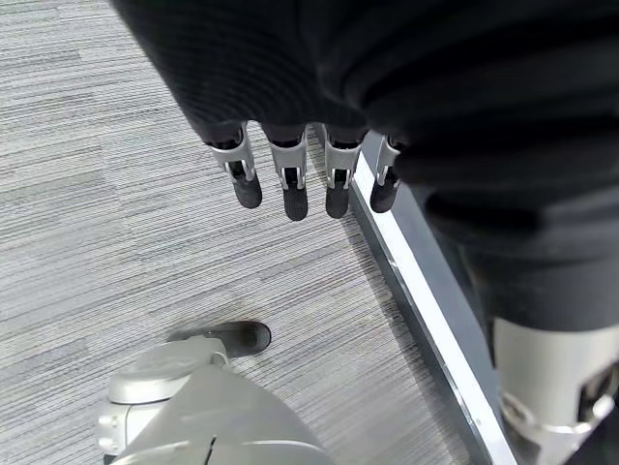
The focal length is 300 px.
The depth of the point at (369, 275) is 59.5 cm.
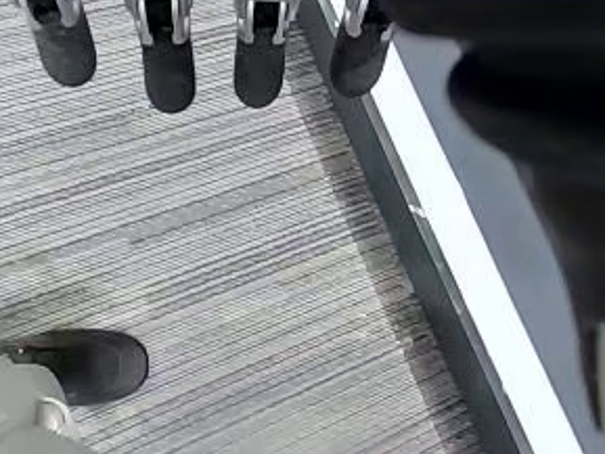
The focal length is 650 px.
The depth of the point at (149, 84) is 17.7 cm.
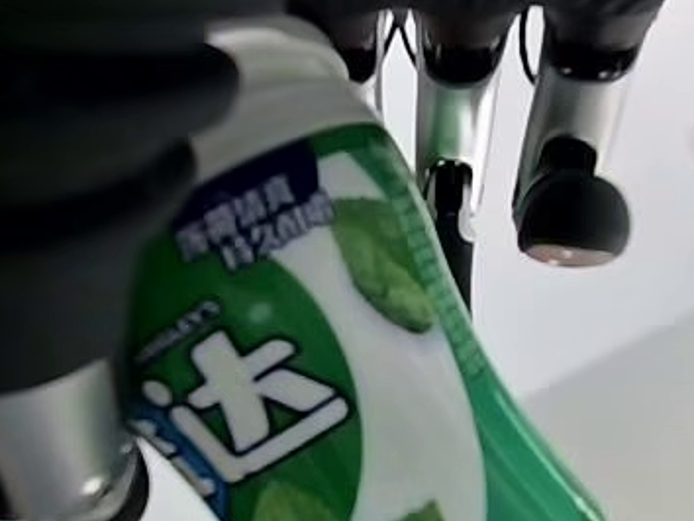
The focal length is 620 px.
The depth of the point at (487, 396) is 8.2 cm.
